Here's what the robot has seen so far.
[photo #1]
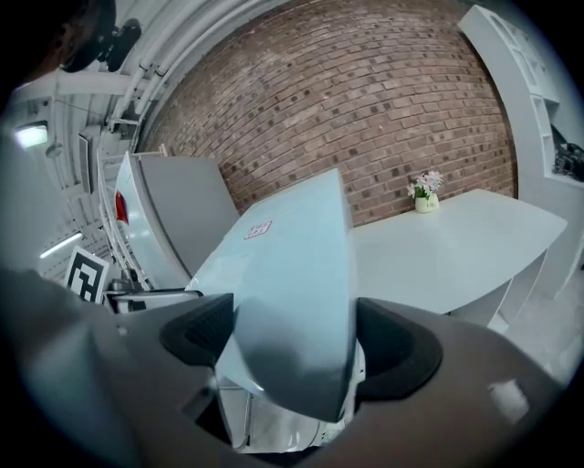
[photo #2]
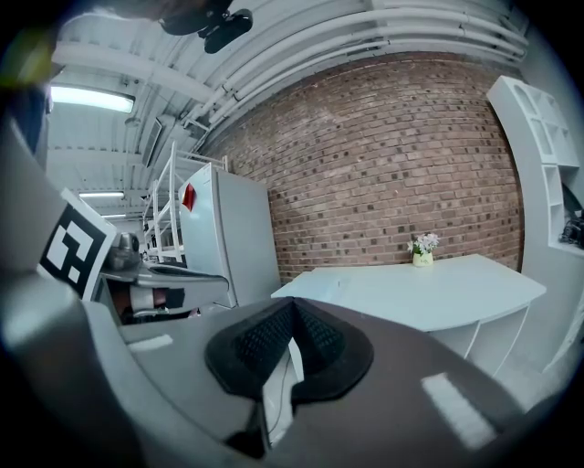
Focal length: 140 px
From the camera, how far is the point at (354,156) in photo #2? 84.5 centimeters
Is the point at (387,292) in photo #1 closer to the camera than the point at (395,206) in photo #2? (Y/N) Y
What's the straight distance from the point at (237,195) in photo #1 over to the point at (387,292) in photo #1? 95.7 centimeters
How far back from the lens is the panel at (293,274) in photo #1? 9.1 centimeters
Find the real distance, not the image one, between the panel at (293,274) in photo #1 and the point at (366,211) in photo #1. 75.1 centimeters
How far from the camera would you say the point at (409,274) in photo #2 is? 59.0 centimeters
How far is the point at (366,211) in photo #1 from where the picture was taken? 71.1 centimeters
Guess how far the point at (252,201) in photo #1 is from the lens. 88.0 centimeters
